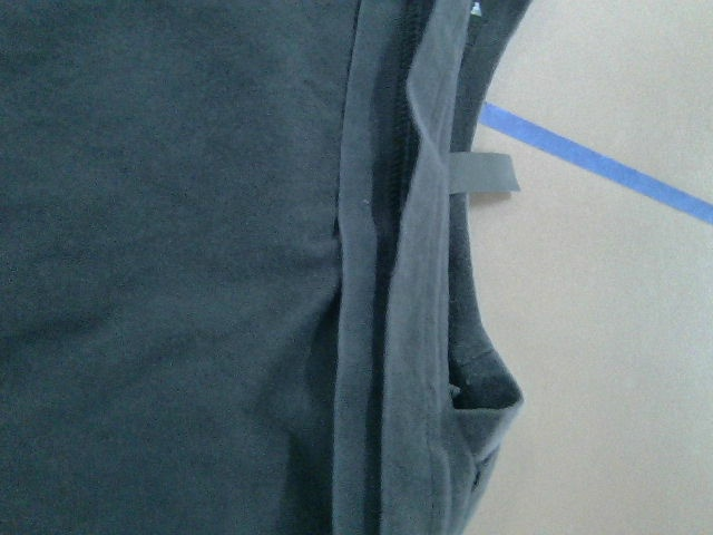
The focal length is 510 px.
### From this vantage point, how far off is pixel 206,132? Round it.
17 centimeters from the camera.

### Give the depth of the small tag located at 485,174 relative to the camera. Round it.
20 centimeters or so.

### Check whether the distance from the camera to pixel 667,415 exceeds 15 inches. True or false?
False.

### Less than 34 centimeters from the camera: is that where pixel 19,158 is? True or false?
True.

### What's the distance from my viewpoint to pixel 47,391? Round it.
Around 14 centimeters.

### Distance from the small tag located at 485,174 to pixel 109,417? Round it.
Approximately 16 centimeters.

